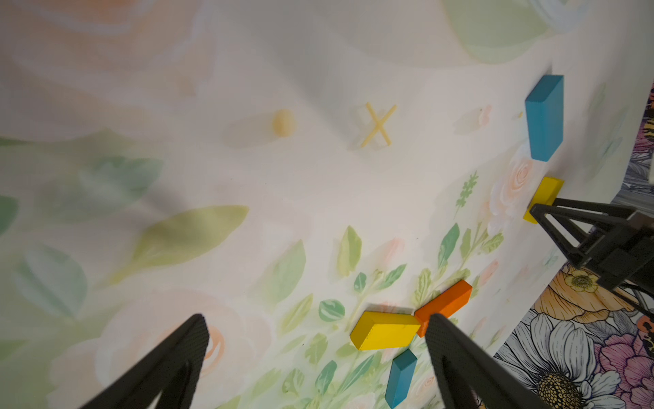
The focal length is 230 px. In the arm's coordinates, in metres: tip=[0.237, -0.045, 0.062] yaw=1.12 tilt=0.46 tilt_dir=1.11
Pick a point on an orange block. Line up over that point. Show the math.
Orange block: at (448, 303)
Where the gripper would land: (279, 246)
Error right in the picture ≈ 0.194 m
Error up in the picture ≈ -0.142 m
Picture right, in the arm's axes = (cos(yaw), sin(yaw)) = (cos(1.12), sin(1.12)) = (0.436, 0.900)
Picture up, in the arm's axes = (-sin(yaw), cos(yaw)) = (-0.900, 0.436)
Move = error right * picture right + error up * picture up = 0.194 * (0.436, 0.900) + (-0.142) * (-0.900, 0.436) = (0.212, 0.113) m
New position = tip + move = (0.237, -0.045) + (0.212, 0.113) = (0.449, 0.068) m
Distance to move = sqrt(0.212^2 + 0.113^2) = 0.240 m
Lined up before the move (within 0.02 m)? 0.240 >= 0.02, so no
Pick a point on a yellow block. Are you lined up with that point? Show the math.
Yellow block: at (382, 330)
Where the gripper would land: (279, 246)
Error right in the picture ≈ 0.087 m
Error up in the picture ≈ -0.115 m
Picture right, in the arm's axes = (cos(yaw), sin(yaw)) = (cos(1.12), sin(1.12)) = (0.436, 0.900)
Picture up, in the arm's axes = (-sin(yaw), cos(yaw)) = (-0.900, 0.436)
Move = error right * picture right + error up * picture up = 0.087 * (0.436, 0.900) + (-0.115) * (-0.900, 0.436) = (0.141, 0.028) m
New position = tip + move = (0.237, -0.045) + (0.141, 0.028) = (0.378, -0.017) m
Distance to move = sqrt(0.141^2 + 0.028^2) = 0.144 m
Lined up (within 0.02 m)? 0.144 >= 0.02, so no
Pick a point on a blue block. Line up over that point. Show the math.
Blue block: at (543, 103)
Where the gripper would land: (279, 246)
Error right in the picture ≈ 0.250 m
Error up in the picture ≈ 0.065 m
Picture right, in the arm's axes = (cos(yaw), sin(yaw)) = (cos(1.12), sin(1.12)) = (0.436, 0.900)
Picture up, in the arm's axes = (-sin(yaw), cos(yaw)) = (-0.900, 0.436)
Move = error right * picture right + error up * picture up = 0.250 * (0.436, 0.900) + 0.065 * (-0.900, 0.436) = (0.050, 0.253) m
New position = tip + move = (0.237, -0.045) + (0.050, 0.253) = (0.287, 0.208) m
Distance to move = sqrt(0.050^2 + 0.253^2) = 0.258 m
Lined up before the move (within 0.02 m)? 0.258 >= 0.02, so no
